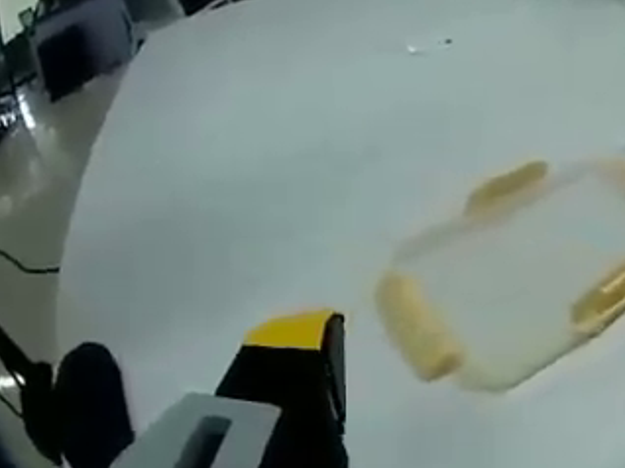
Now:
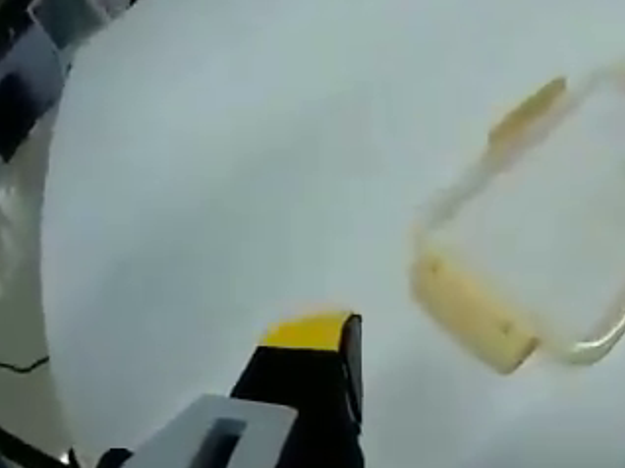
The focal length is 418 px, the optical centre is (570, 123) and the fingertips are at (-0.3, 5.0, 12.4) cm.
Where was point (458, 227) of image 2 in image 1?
[423, 268]
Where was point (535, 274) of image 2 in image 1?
[476, 315]
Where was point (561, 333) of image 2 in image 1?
[481, 364]
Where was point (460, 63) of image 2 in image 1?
[474, 134]
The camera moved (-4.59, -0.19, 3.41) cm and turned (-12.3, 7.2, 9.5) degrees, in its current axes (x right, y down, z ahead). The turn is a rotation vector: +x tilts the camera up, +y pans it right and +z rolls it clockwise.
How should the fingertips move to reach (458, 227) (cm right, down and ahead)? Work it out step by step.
Match in image 1: (423, 268)
Lens distortion: too large to triangulate
Depth ≈ 19.2 cm
Right of the camera ≈ -5.4 cm
Down from the camera ≈ 5.0 cm
From the fingertips = (right, down, depth) - fingertips = (-5.4, 5.0, 19.2) - (-0.3, 5.0, 12.4) = (-5.1, 0.0, 6.8) cm
Between the fingers? no
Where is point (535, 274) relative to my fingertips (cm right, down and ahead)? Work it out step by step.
Match in image 1: (476, 315)
Lens distortion: large, but it has little effect on this depth
With the camera's turn undone = (476, 315) rotated by (12.3, -7.2, -9.5) degrees = (453, 235)
Disparity in x = 453 - 535 = -82 px
Pixels from centre = 453 - 570 = -117 px
Depth = (focal length × move right - pixels from centre × move ahead) / disparity = (418 × (-4.59) - (-117) × 3.41) / (-82) = (-1918.62 - (-398.97)) / (-82) = -1519.65 / (-82) = 18.5 cm
Right of the camera ≈ -1.6 cm
Down from the camera ≈ 7.0 cm
From the fingertips = (right, down, depth) - fingertips = (-1.6, 7.0, 18.5) - (-0.3, 5.0, 12.4) = (-1.3, 2.0, 6.1) cm
Between the fingers? no
